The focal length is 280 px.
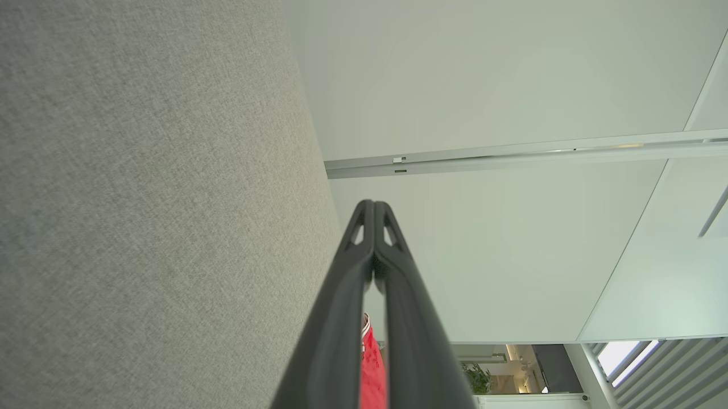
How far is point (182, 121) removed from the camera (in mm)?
163

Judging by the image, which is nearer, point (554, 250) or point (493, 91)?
point (493, 91)

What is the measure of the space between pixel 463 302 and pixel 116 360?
115.4 centimetres

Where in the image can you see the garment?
[370, 369]

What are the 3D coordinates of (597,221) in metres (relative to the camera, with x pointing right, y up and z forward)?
(0.746, -0.086, 0.857)

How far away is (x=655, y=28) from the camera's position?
1.847 ft

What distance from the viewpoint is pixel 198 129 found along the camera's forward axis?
0.573 feet

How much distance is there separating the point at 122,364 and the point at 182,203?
0.278 feet

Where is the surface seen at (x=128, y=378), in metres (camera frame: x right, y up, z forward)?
(-0.114, -0.090, 0.128)

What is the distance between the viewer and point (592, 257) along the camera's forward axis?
934mm

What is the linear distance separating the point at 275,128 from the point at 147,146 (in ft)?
0.46

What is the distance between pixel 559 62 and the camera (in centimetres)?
62.1

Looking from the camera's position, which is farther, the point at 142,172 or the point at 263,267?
the point at 263,267

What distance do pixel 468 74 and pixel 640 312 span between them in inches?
48.39

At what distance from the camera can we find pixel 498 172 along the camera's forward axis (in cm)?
79.3

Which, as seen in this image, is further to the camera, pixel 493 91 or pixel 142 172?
pixel 493 91

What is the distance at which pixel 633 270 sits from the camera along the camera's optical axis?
94.9cm

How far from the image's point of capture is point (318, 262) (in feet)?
1.19
